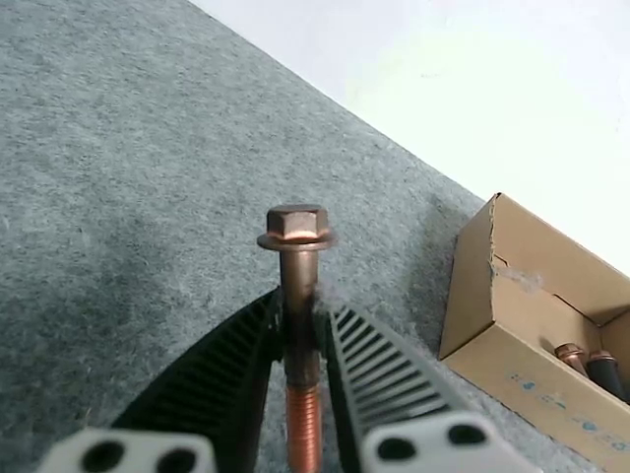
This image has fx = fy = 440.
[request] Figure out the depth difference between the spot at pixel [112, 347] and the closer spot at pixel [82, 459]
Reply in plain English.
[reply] 5.0 inches.
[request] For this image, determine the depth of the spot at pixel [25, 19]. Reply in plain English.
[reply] Maybe 12.8 inches.
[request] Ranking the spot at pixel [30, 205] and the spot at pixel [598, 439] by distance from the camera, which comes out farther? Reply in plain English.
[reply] The farther one is the spot at pixel [598, 439].
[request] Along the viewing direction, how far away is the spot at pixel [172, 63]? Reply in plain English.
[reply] 14.7 inches or so.
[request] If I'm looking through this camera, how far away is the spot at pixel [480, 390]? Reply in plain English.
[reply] I'd estimate 10.9 inches.
